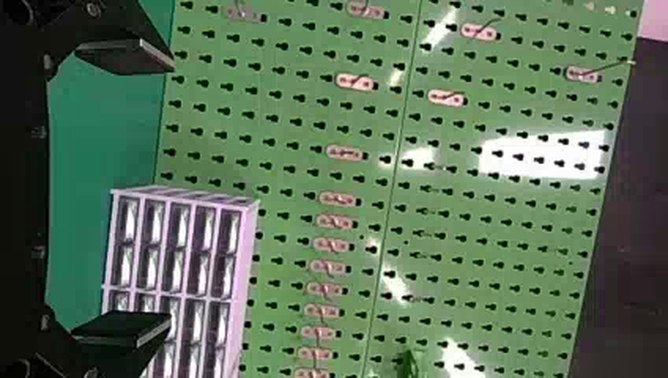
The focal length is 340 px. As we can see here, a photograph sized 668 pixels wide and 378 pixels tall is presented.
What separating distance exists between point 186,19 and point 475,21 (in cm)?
60.1

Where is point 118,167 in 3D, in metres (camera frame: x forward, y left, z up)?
(0.565, 0.358, 0.040)

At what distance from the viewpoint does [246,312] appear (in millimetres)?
736

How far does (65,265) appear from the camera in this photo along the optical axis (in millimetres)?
470

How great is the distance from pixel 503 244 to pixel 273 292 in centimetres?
53.2

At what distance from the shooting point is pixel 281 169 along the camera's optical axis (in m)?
0.716

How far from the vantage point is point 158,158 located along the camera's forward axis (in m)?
0.696

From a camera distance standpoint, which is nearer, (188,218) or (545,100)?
(188,218)

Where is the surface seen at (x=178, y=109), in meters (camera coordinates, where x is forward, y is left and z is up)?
(0.691, 0.315, 0.168)

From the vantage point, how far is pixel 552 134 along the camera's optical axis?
2.470 ft

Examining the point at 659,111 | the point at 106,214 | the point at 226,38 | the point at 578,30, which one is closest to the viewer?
the point at 106,214

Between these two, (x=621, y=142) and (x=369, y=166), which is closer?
(x=369, y=166)

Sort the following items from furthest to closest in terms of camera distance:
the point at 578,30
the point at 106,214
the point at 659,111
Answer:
the point at 659,111 > the point at 578,30 > the point at 106,214

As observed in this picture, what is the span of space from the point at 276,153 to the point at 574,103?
2.189 feet

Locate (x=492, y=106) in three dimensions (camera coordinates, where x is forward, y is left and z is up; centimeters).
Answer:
(73.8, -34.7, 18.6)

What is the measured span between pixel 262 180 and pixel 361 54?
0.336 m

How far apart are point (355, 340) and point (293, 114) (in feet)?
1.690

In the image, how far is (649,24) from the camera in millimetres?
849

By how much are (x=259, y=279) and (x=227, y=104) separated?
14.73 inches

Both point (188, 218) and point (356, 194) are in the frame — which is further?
point (356, 194)

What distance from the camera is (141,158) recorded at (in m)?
0.634

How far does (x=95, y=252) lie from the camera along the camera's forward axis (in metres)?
0.535

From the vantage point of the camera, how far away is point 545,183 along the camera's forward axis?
0.762 metres
